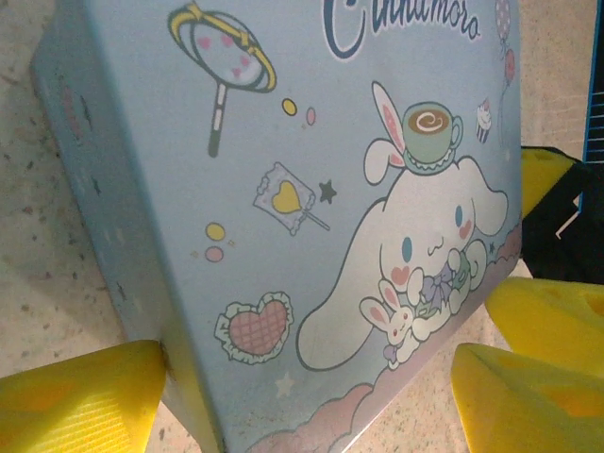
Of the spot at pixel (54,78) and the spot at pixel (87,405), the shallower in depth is the spot at pixel (87,405).
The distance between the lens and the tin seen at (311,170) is 83 millimeters.
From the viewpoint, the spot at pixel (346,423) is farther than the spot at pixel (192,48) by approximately 37 millimeters.
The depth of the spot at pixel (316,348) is 90 millimeters.
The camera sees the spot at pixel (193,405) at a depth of 82 millimeters.
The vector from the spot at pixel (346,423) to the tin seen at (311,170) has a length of 70 millimeters.
